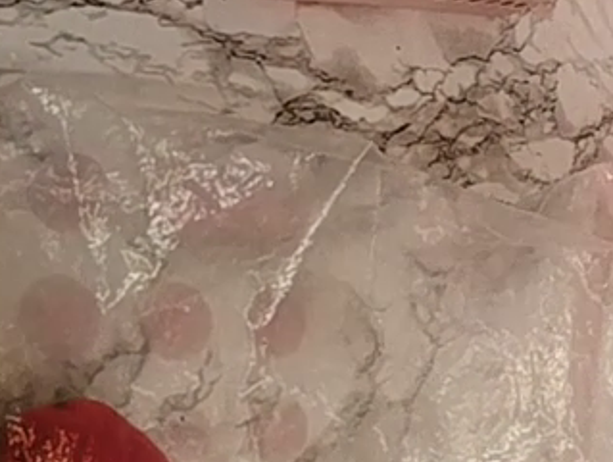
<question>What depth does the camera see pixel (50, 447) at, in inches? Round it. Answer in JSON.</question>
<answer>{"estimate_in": 6}</answer>
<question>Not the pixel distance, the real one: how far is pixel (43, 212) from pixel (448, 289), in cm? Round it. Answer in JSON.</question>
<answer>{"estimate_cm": 19}</answer>
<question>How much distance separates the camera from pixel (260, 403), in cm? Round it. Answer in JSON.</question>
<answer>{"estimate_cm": 23}</answer>
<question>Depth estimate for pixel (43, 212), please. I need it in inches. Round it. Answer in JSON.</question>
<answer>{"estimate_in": 8}</answer>
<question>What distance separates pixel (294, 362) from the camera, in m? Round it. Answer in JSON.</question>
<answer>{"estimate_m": 0.24}</answer>
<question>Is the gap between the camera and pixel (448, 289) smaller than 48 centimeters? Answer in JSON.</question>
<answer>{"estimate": true}</answer>
